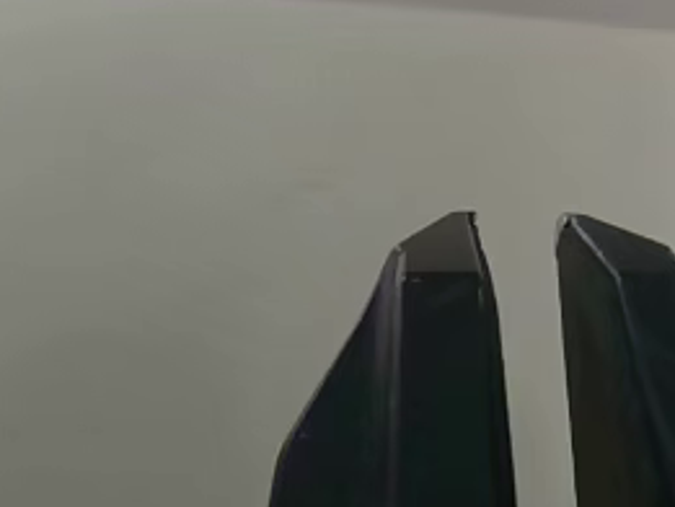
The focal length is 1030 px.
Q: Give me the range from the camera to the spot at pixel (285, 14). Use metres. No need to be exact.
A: That's 0.25 metres.
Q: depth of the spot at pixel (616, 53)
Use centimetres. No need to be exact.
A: Somewhere near 22 centimetres.
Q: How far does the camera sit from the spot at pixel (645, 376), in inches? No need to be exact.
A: It's 3 inches away.
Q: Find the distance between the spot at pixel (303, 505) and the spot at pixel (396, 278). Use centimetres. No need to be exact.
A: approx 2 centimetres
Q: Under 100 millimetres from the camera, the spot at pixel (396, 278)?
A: Yes.
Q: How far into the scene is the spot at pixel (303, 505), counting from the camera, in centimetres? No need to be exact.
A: The spot at pixel (303, 505) sits about 7 centimetres away.
